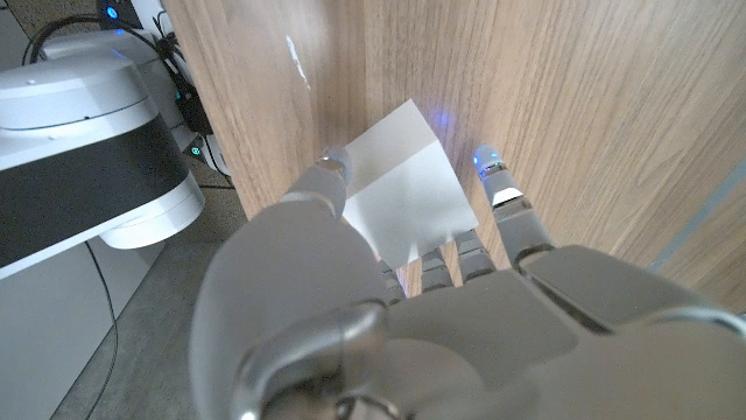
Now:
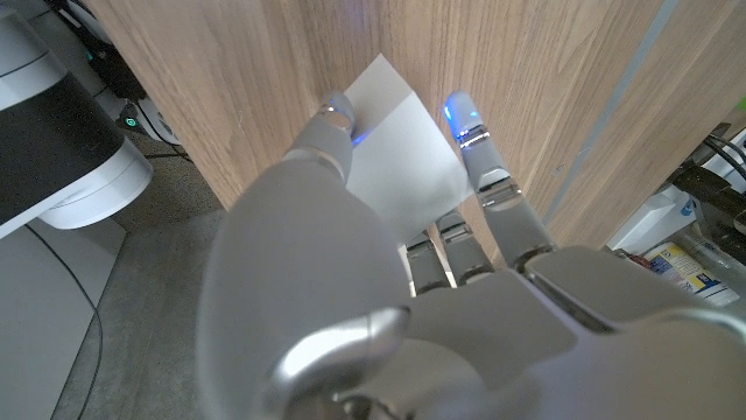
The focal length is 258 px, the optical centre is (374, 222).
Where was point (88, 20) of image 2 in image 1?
[184, 68]
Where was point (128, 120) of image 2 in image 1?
[194, 149]
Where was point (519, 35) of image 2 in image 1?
[600, 146]
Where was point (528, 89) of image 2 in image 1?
[602, 196]
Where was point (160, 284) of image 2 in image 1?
[182, 301]
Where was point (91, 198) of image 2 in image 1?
[146, 224]
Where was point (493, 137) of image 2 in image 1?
[556, 236]
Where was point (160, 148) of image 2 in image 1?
[214, 178]
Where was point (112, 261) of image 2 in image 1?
[144, 273]
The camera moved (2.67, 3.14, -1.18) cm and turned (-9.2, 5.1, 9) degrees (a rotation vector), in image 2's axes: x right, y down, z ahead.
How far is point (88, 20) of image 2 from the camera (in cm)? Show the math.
Match in image 1: (184, 68)
Lens distortion: small, but non-square pixels can throw off triangulation
Estimated depth ≈ 55.0 cm
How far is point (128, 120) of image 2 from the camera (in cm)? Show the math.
Match in image 1: (194, 149)
Lens distortion: small, but non-square pixels can throw off triangulation
Estimated depth ≈ 79.0 cm
